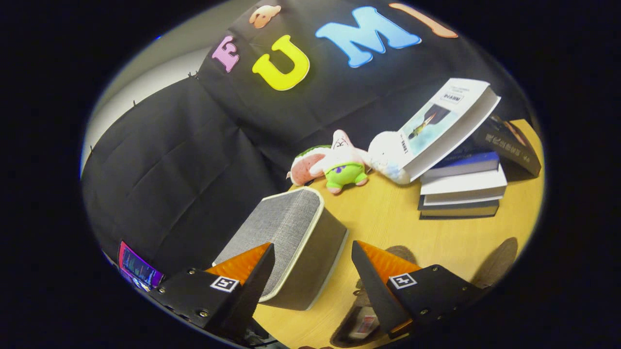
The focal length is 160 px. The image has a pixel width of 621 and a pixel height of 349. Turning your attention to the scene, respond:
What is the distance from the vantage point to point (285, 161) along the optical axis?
1.06 metres

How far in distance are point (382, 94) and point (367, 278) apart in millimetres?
657

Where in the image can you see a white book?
(446, 126)

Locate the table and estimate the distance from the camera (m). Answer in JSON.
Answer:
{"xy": [412, 242], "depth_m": 0.237}

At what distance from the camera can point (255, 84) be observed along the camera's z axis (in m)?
0.71

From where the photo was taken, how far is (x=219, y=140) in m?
0.97

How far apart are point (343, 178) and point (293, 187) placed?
0.41 metres

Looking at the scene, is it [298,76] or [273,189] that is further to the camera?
[273,189]

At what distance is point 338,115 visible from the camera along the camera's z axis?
2.136ft

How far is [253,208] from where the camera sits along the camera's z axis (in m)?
1.04

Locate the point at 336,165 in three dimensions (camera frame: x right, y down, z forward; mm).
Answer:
(64, -55, 474)

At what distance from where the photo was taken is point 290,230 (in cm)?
24.6

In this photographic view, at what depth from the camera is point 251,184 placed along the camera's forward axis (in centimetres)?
107.7

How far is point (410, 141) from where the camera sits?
0.25m

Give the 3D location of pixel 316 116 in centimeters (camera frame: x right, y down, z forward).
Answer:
(0.4, -35.5, 70.8)

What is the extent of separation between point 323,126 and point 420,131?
1.830 feet

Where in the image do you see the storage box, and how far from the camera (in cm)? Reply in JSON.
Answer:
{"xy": [291, 242], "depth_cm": 23.4}

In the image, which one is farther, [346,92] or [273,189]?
[273,189]

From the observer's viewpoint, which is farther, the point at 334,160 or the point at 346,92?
the point at 346,92

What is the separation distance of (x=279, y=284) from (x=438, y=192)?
303mm
